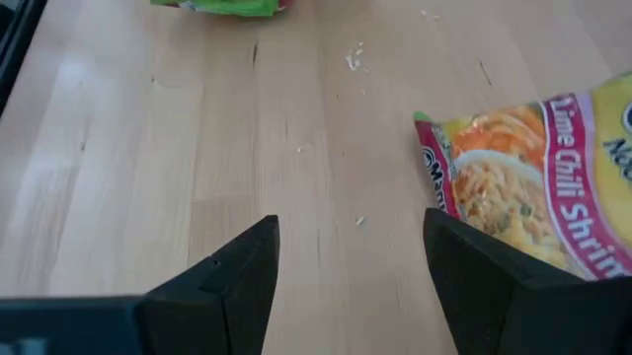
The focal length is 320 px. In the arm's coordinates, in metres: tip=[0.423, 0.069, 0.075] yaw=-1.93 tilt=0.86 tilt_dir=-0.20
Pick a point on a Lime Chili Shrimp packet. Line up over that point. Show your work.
Lime Chili Shrimp packet: pixel (529, 162)
Going straight down, the gripper lands at: (358, 274)
Gap right in the image ≈ 0.081 m
Gap up in the image ≈ 0.039 m
Image right, in the arm's axes = (cos(yaw), sin(yaw)) = (cos(-1.93), sin(-1.93)) = (-0.352, -0.936)
Image up, in the arm's axes = (-sin(yaw), cos(yaw)) = (0.936, -0.352)
Move = gap right × image right + gap up × image up = 0.081 × (-0.352, -0.936) + 0.039 × (0.936, -0.352) = (0.008, -0.090) m
Goal = tip + move = (0.423, 0.069) + (0.008, -0.090) = (0.431, -0.021) m
Distance to move = √(0.008² + (-0.090)²) = 0.090 m
Lined up already (within 0.02 m)? 0.090 ≥ 0.02, so no
